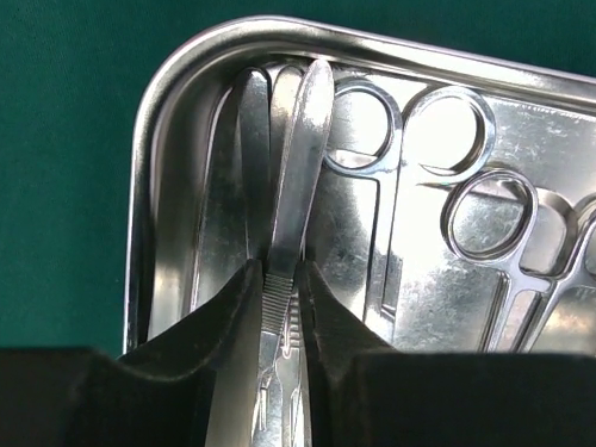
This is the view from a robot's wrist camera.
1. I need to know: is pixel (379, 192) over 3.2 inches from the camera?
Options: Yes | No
Yes
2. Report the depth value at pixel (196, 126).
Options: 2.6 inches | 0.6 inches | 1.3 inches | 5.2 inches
5.2 inches
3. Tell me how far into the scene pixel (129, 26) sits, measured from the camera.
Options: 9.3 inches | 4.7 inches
4.7 inches
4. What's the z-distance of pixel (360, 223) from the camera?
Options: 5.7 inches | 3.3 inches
5.7 inches
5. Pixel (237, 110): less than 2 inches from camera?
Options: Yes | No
No
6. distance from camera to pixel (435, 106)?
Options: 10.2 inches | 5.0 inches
5.0 inches
